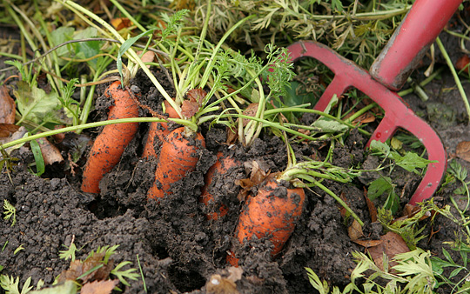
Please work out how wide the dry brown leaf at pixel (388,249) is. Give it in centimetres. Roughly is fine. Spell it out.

Three centimetres

